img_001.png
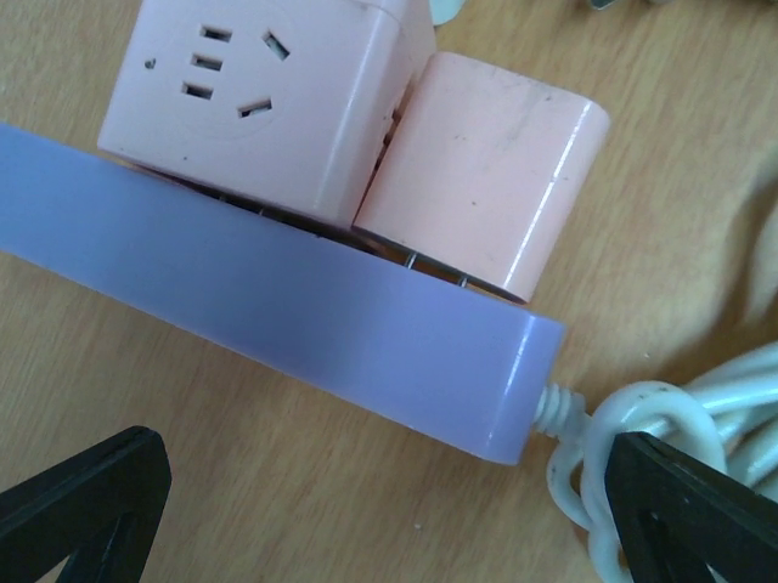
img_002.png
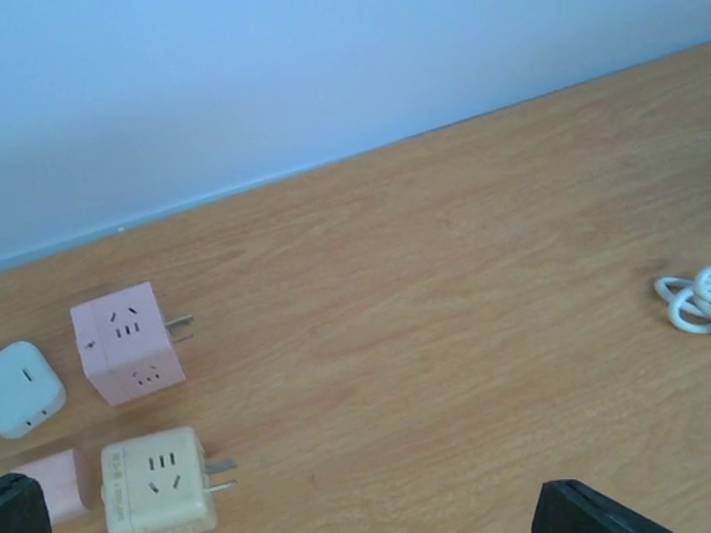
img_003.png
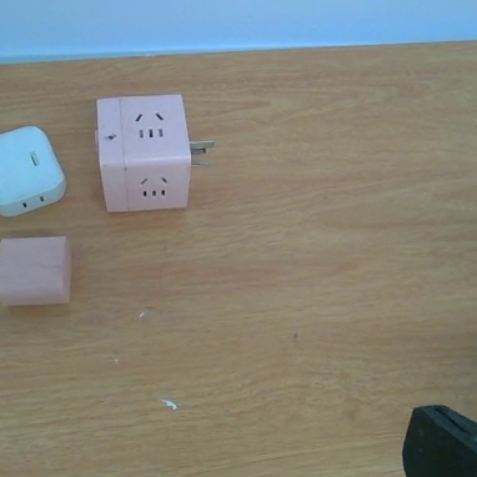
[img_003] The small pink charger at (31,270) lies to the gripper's left.
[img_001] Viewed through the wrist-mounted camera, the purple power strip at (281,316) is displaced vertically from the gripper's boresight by 0.8 in up.
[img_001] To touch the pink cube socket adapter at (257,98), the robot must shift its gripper 1.1 in to the left, 2.5 in up and 1.3 in forward.
